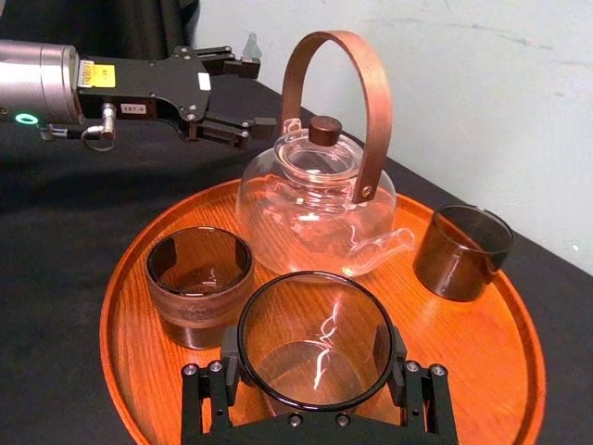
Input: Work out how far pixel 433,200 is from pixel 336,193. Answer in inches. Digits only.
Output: 8.6
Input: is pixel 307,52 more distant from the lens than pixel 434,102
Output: nope
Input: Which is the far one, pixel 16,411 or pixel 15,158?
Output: pixel 15,158
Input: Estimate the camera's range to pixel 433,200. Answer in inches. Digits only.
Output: 17.7
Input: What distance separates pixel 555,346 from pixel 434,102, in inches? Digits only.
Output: 12.0
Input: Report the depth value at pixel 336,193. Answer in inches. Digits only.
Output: 10.9
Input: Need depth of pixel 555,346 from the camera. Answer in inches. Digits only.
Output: 11.4
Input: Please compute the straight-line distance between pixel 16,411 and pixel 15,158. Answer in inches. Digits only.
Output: 13.4
